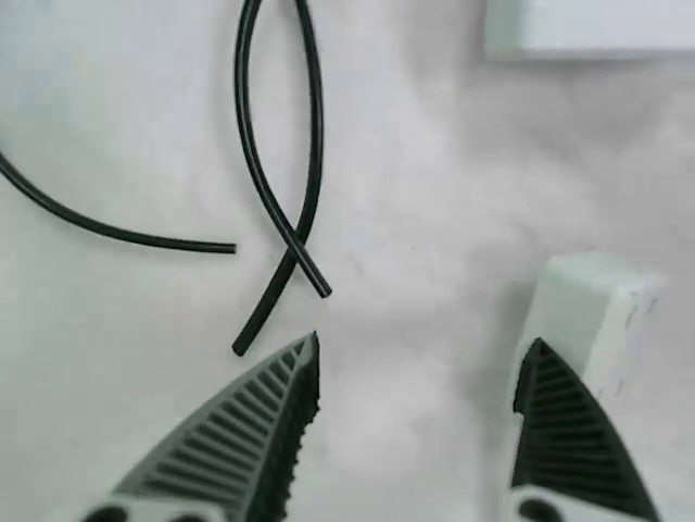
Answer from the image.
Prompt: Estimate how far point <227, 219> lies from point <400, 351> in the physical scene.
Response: About 6.6 cm

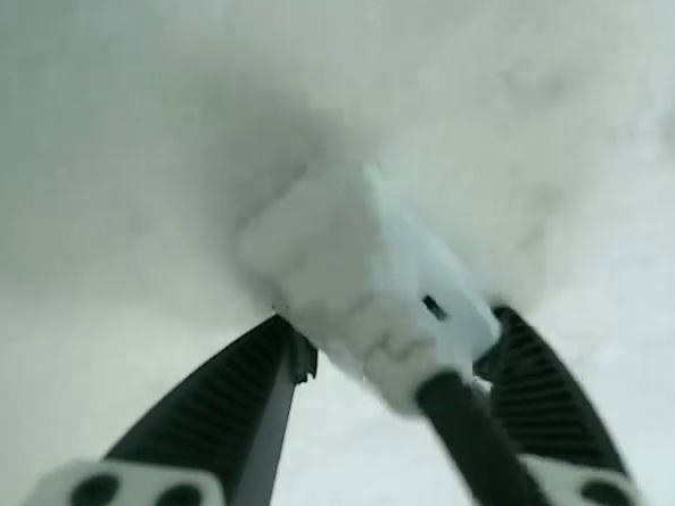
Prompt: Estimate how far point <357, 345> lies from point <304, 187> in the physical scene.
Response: About 3.3 cm

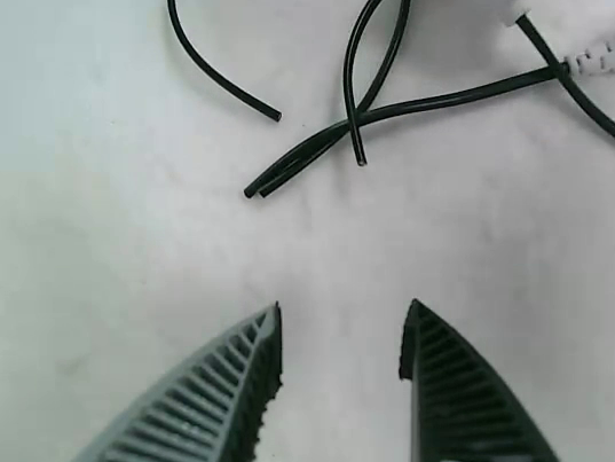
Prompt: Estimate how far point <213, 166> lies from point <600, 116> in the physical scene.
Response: About 14.3 cm

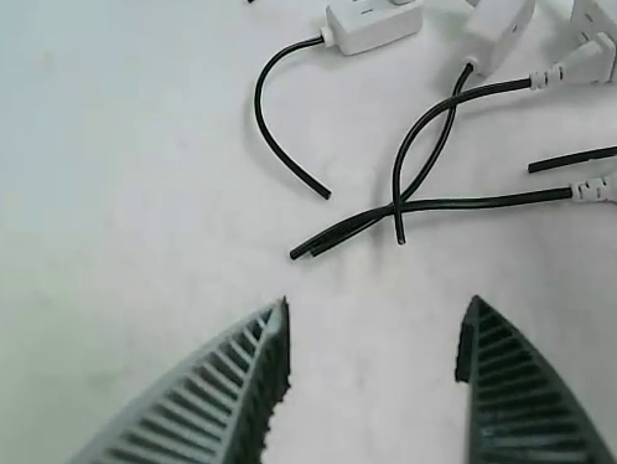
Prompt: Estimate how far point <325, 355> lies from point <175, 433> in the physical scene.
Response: About 14.5 cm

